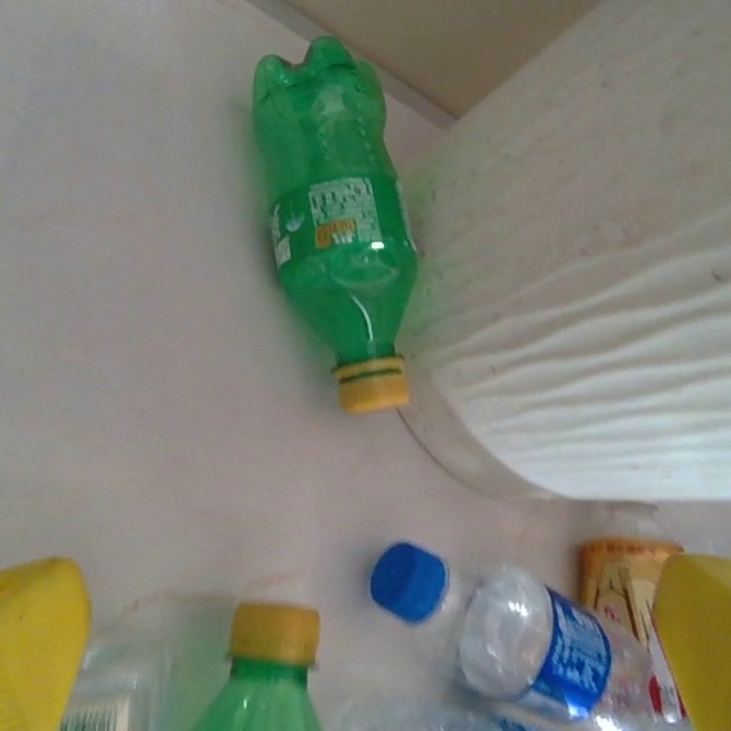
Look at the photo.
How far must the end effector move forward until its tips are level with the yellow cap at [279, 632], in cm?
6.7 centimetres.
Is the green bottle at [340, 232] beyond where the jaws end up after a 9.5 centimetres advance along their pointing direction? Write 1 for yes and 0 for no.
1
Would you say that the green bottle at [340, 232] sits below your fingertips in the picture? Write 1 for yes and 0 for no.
0.
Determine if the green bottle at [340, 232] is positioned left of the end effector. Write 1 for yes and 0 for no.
1
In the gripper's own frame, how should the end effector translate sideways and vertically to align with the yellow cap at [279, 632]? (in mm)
28 millimetres left, then 90 millimetres down.
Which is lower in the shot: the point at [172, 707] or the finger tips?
The point at [172, 707].
